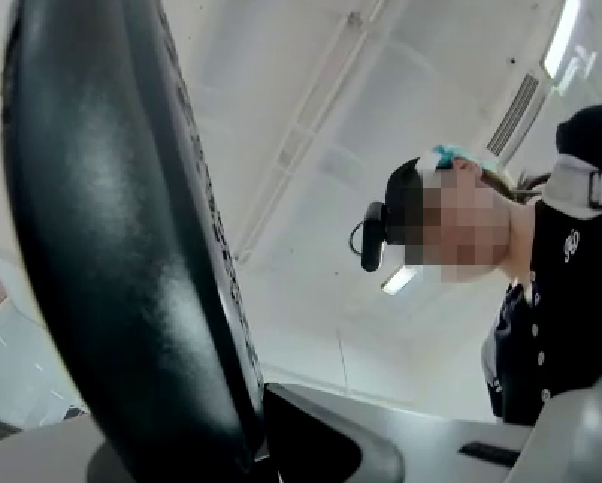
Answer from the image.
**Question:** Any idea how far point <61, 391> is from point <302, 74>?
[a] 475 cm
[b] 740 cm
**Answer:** a

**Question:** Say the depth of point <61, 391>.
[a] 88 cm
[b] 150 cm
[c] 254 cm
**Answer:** b

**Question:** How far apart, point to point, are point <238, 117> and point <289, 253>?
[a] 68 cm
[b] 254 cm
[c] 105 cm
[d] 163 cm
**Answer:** d

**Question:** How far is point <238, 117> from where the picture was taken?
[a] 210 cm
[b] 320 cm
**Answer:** a

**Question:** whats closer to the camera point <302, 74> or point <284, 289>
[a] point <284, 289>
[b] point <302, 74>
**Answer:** b

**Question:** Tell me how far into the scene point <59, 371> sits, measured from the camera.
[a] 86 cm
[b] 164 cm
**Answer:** b

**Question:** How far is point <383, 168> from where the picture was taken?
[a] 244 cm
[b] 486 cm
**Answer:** a

